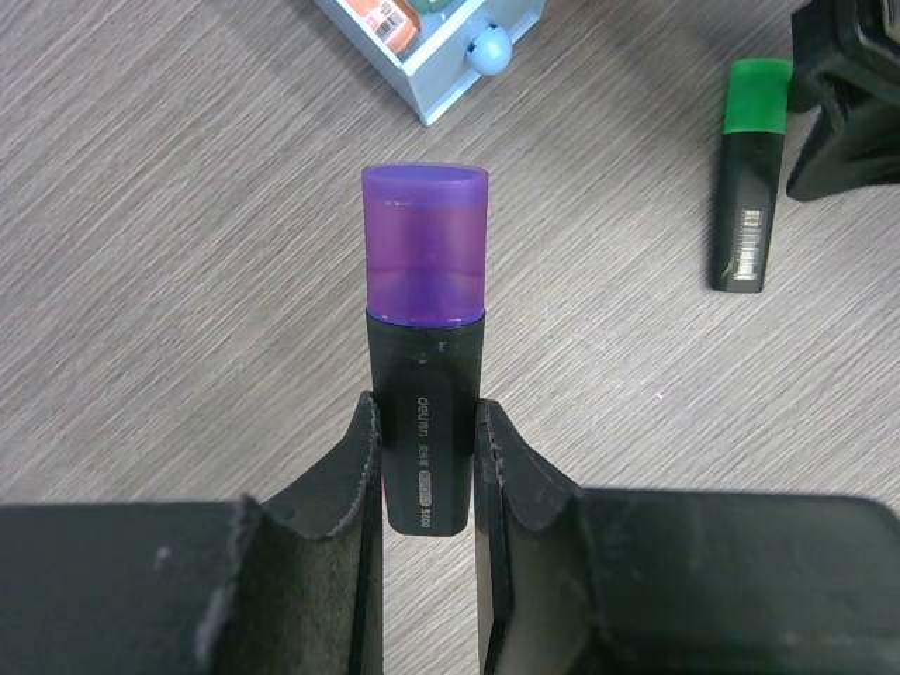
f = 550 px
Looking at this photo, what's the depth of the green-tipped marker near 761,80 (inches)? Around 9.7 inches
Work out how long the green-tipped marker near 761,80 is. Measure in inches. Around 4.1 inches
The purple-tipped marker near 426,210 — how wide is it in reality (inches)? Around 1.0 inches
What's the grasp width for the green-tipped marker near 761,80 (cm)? Around 2.6 centimetres
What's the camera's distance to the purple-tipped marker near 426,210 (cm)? Around 10.8 centimetres
